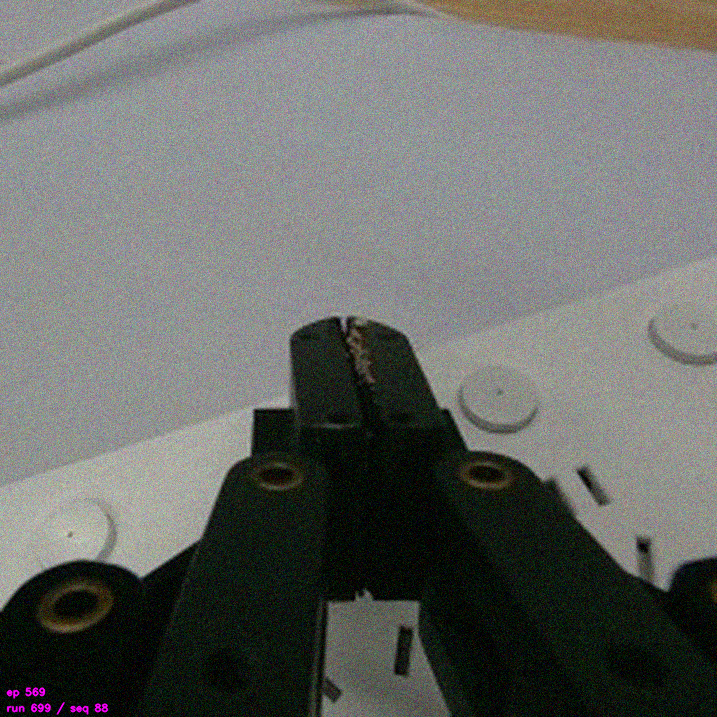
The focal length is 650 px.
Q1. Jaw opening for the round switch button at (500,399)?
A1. The breadth of the round switch button at (500,399) is about 1.4 centimetres.

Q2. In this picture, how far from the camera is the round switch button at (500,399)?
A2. The z-distance from the camera to the round switch button at (500,399) is 12.4 centimetres.

